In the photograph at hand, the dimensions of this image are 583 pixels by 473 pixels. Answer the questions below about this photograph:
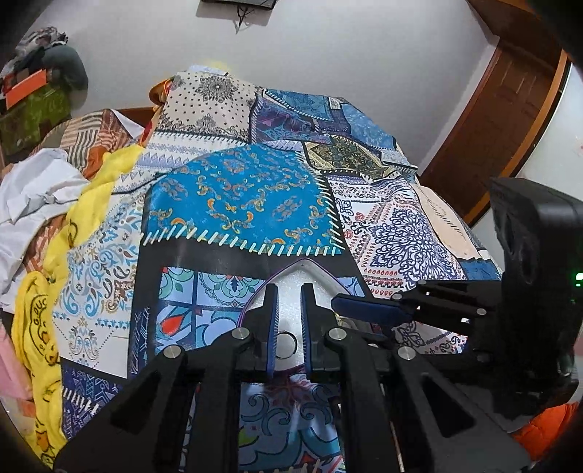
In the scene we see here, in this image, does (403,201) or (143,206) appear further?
(403,201)

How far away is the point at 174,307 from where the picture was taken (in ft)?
0.483

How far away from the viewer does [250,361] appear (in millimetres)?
69

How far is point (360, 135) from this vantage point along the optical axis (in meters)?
0.670

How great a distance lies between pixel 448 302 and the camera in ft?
0.376

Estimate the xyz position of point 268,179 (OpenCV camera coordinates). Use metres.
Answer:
(-0.032, -0.074, 0.291)

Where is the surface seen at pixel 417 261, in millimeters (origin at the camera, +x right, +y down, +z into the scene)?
(136, 29, 214)

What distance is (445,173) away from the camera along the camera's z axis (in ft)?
5.693

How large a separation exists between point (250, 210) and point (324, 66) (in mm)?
1415

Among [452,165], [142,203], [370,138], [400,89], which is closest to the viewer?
[142,203]

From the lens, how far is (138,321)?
13.7 cm

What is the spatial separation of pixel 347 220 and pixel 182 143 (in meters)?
0.367

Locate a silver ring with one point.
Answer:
(286, 344)

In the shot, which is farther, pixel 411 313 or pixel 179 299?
pixel 179 299

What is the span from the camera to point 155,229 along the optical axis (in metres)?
0.183

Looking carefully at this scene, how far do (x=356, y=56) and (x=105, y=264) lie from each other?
1656mm

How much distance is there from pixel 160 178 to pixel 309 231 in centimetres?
18.1

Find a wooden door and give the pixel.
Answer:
(503,120)

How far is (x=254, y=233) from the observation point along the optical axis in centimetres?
23.0
